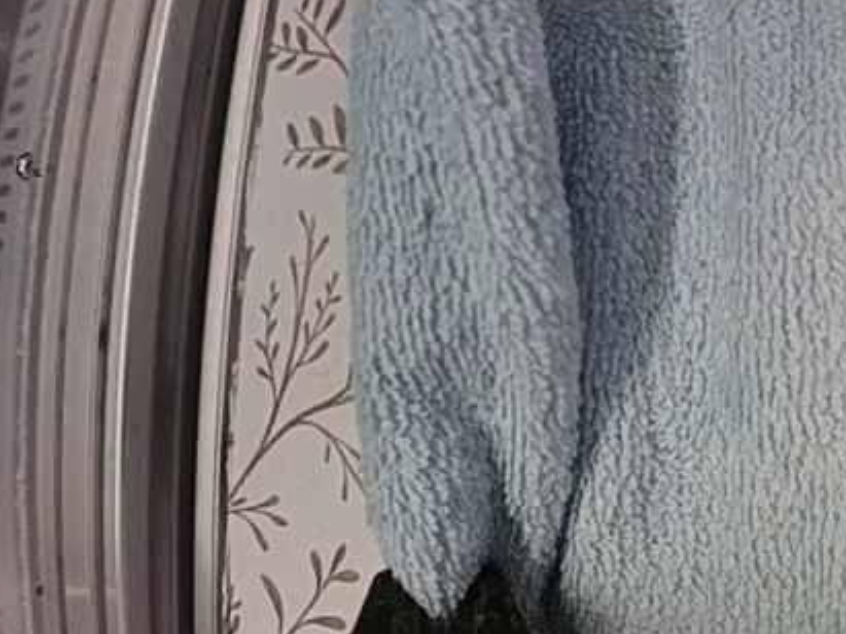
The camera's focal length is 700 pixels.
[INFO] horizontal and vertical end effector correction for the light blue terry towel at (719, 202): right by 36 millimetres, up by 55 millimetres
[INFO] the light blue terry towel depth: 85 millimetres
